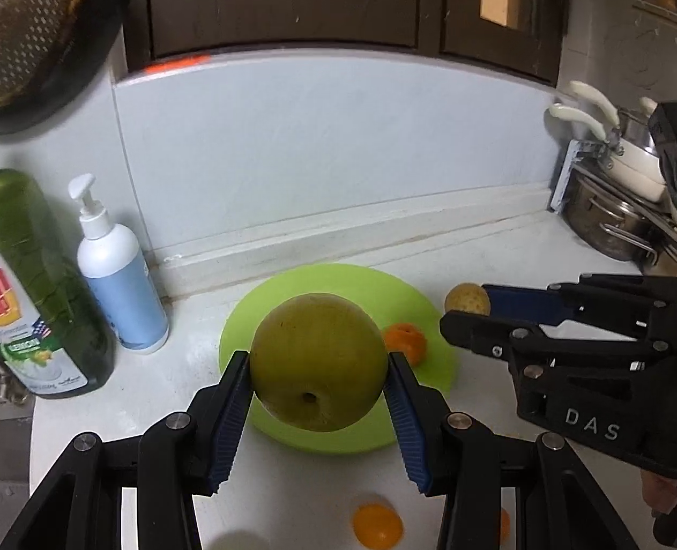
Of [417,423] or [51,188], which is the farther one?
[51,188]

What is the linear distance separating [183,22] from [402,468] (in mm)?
474

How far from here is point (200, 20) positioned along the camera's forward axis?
25.2cm

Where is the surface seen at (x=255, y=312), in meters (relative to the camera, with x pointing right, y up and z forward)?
(-0.084, -0.039, 0.327)

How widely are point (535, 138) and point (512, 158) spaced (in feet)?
0.239

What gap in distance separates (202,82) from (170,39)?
0.091 meters

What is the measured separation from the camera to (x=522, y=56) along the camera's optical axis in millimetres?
438

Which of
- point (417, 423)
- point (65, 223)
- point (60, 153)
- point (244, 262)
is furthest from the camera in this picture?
point (244, 262)

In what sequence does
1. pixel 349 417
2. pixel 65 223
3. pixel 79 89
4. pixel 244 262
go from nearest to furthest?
1. pixel 349 417
2. pixel 79 89
3. pixel 65 223
4. pixel 244 262

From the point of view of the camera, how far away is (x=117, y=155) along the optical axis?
24.7 centimetres

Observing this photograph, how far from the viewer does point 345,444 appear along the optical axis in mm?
226

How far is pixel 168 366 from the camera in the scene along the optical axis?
286mm

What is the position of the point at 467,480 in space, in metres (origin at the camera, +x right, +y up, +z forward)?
(0.027, -0.042, 0.055)

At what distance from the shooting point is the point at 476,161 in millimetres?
454

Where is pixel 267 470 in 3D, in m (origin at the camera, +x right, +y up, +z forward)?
(-0.053, -0.153, 0.220)

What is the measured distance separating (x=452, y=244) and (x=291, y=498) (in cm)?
39.8

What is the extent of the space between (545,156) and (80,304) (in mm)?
750

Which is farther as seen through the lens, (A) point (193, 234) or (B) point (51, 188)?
(A) point (193, 234)

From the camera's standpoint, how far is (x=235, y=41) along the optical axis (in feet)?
0.932

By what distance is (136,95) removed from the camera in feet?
0.734

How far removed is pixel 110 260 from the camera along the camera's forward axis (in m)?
0.219

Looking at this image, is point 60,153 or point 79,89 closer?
point 79,89

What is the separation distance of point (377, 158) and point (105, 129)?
11.98 inches
